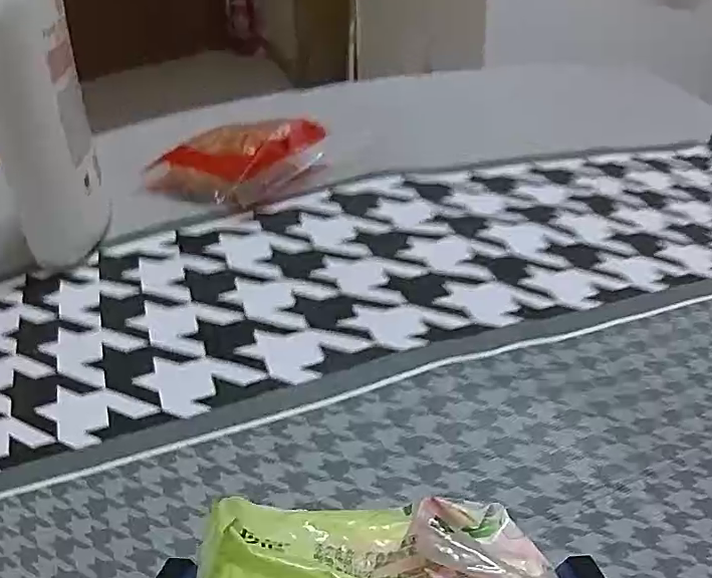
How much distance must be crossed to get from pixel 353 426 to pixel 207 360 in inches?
2.29

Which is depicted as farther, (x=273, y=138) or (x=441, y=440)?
(x=273, y=138)

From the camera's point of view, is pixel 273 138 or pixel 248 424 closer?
pixel 248 424

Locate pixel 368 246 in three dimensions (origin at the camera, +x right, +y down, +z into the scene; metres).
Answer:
(0.005, -0.018, 0.255)

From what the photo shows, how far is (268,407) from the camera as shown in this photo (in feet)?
0.60

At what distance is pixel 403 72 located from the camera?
1.70m

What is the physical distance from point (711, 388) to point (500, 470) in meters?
0.09

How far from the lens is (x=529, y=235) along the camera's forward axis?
0.848 ft

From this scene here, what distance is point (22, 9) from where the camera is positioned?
19.6cm

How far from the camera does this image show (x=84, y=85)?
10.719 ft

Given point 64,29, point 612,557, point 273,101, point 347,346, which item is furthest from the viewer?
point 273,101

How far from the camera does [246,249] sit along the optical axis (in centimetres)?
25.5

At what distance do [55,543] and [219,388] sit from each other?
0.232ft

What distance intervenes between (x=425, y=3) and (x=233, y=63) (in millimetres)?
2077

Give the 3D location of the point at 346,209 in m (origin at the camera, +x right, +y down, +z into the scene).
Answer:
(-0.004, -0.036, 0.277)

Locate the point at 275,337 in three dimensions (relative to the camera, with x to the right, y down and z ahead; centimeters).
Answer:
(-2.7, 1.6, 20.9)

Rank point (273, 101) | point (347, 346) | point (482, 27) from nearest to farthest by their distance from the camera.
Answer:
1. point (347, 346)
2. point (273, 101)
3. point (482, 27)

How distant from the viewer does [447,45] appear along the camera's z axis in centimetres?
140.4

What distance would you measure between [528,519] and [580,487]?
1.9 centimetres

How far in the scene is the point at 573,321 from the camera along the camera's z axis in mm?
212

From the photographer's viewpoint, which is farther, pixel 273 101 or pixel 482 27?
pixel 482 27

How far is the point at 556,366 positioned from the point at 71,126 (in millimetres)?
212

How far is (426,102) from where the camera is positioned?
1.279 feet
